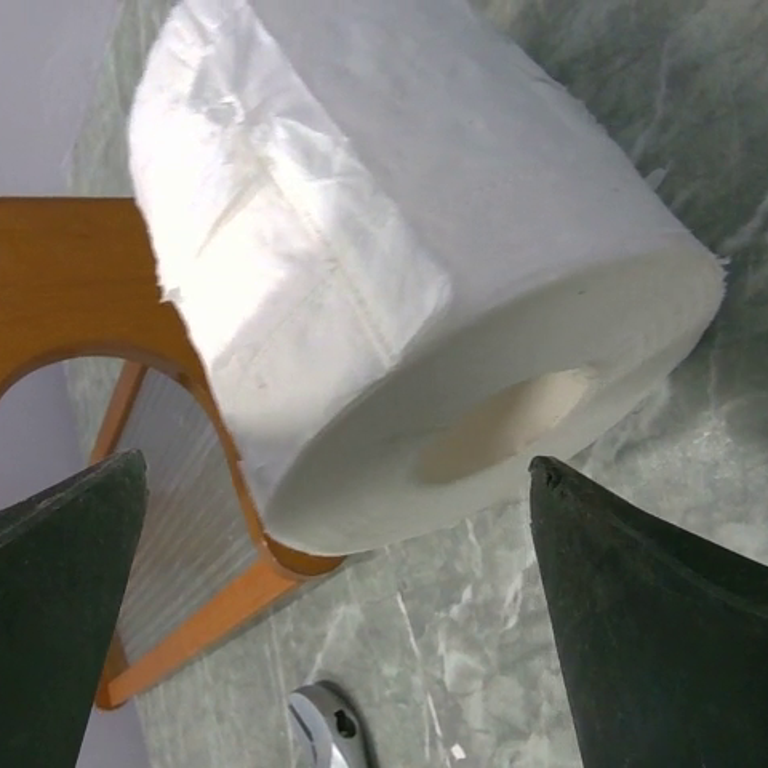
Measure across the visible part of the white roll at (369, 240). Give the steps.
Real size ≈ 8.6 cm
Edge pixels: (184, 321), (607, 136)
Size in the image = √((607 − 184)² + (321 − 136)²) = 462 px
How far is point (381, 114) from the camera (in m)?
0.112
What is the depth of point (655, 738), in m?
0.083
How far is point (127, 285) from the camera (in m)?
0.300
